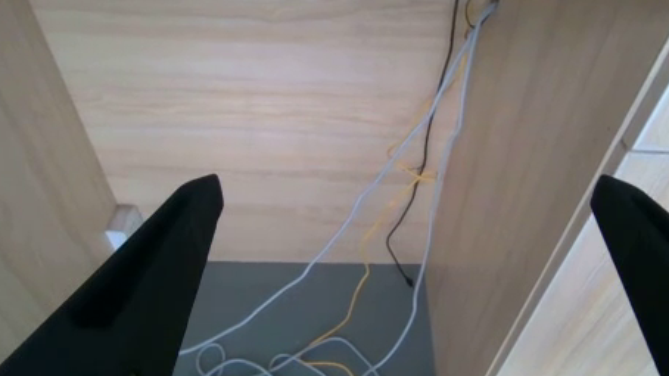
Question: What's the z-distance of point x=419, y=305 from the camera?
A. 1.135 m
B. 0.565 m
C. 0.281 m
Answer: A

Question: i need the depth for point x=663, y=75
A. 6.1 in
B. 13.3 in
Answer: B

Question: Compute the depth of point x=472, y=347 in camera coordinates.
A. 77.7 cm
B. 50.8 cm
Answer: A

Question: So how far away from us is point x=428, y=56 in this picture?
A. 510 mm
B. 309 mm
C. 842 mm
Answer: C

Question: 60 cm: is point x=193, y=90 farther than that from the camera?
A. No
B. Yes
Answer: B

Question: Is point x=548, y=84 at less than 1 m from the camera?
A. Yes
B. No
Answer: A

